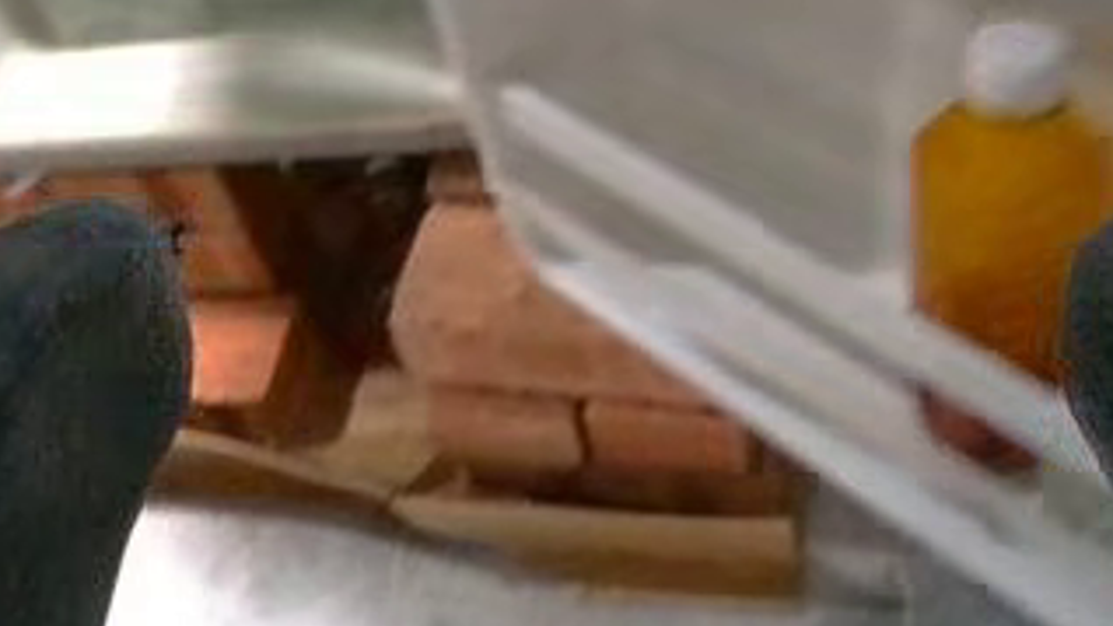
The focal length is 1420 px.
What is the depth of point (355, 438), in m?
0.999
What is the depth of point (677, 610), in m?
0.886
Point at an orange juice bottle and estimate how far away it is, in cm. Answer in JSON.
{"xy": [1016, 176], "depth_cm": 45.1}
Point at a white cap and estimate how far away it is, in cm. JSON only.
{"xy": [1016, 61], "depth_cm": 43.2}
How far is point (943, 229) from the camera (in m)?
0.484
